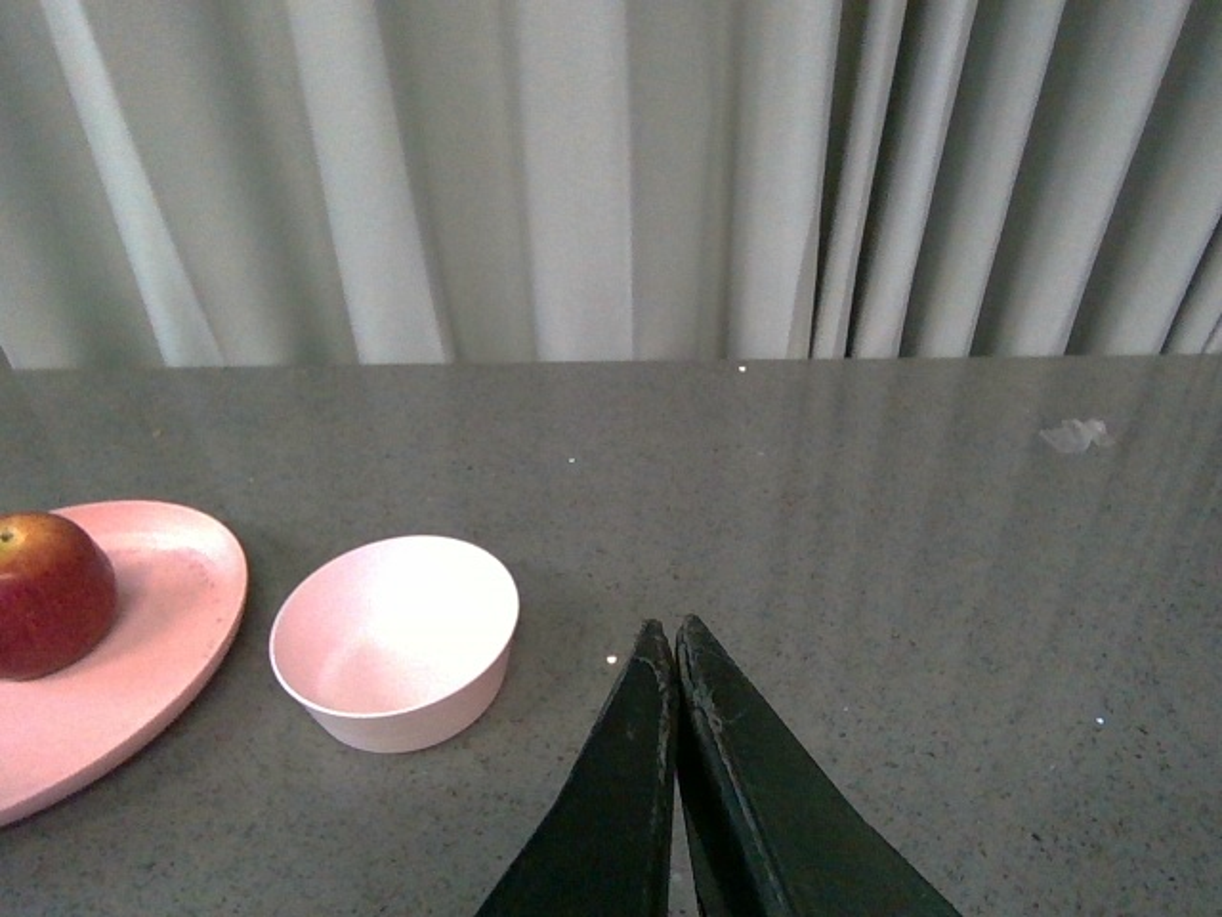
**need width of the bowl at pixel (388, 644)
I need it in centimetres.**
12.0 centimeters

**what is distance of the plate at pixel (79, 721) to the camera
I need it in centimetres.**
37.0 centimeters

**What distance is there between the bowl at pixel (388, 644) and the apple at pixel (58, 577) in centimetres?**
17.1 centimeters

